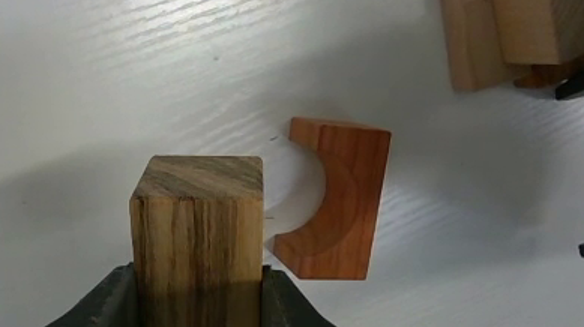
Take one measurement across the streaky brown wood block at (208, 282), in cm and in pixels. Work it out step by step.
Actual size ≈ 2.8 cm
Edges: (138, 282), (260, 282)
Size in the image = 260 - 138 = 122 px
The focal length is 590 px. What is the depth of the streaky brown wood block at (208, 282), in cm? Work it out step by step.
Depth = focal length * actual size / size in the image = 590 * 2.8 / 122 = 13.5 cm
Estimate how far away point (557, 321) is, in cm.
30.5
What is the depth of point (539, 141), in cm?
27.5
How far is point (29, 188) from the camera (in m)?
0.217
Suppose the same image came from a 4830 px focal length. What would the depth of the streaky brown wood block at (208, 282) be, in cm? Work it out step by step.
Depth = focal length * actual size / size in the image = 4830 * 2.8 / 122 = 110.9 cm
